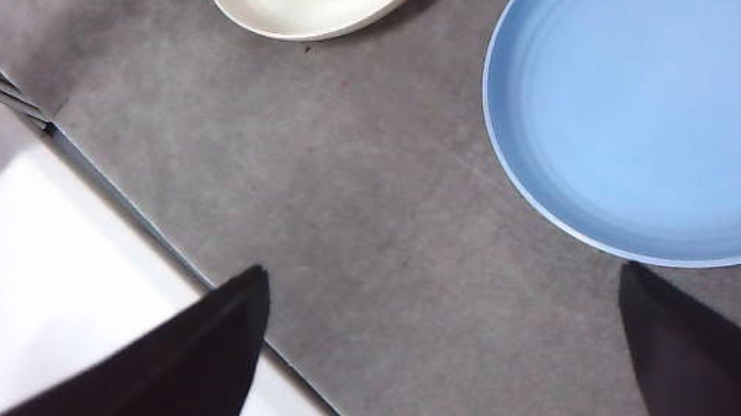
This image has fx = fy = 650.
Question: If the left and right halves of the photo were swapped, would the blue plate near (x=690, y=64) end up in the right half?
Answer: no

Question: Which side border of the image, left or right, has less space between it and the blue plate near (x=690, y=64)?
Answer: right

